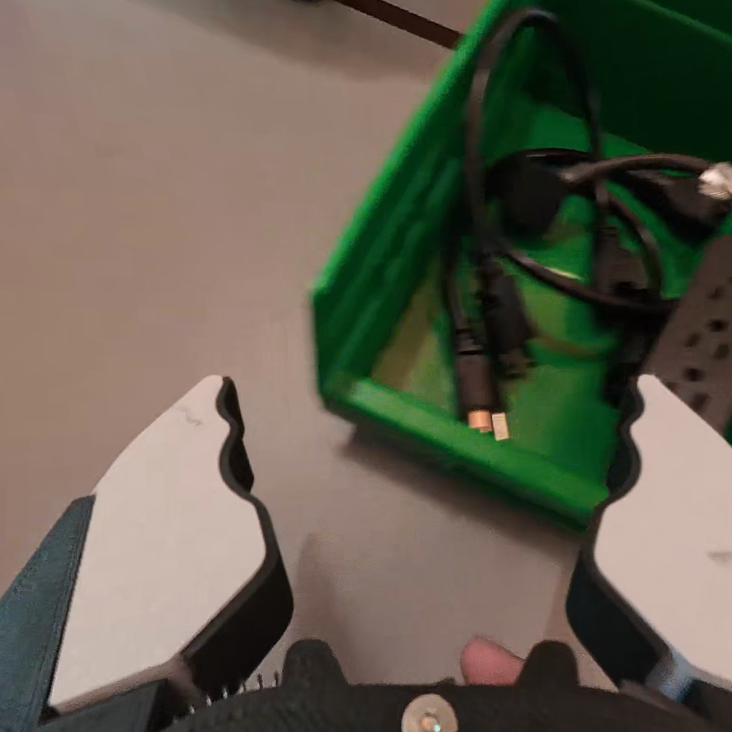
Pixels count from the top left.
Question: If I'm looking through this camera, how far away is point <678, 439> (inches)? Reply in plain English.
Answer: The camera is separated from point <678, 439> by 3.5 inches.

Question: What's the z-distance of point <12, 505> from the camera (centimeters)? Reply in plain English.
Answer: Along the camera's viewing axis, point <12, 505> is 23.2 centimeters out.

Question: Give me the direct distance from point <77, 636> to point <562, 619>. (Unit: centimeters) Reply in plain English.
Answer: Measured in 3D, the distance from point <77, 636> to point <562, 619> is 21.3 centimeters.

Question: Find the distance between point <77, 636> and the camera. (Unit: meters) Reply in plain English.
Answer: The range from the camera to point <77, 636> is 0.065 meters.

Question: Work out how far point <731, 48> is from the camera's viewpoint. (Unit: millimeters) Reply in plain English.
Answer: The depth of point <731, 48> is 260 millimeters.

